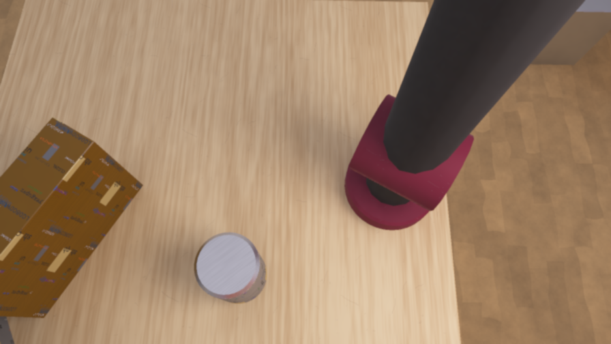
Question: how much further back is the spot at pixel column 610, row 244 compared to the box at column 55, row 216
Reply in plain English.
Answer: The distance from the camera to the spot at pixel column 610, row 244 exceeds that to the box at column 55, row 216 by 2.4 feet.

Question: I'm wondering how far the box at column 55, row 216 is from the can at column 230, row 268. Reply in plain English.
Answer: A straight line from the can at column 230, row 268 to the box at column 55, row 216 would be 0.7 feet long.

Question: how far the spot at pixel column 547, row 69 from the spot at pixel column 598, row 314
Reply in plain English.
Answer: A straight line from the spot at pixel column 547, row 69 to the spot at pixel column 598, row 314 would be 2.5 feet long.

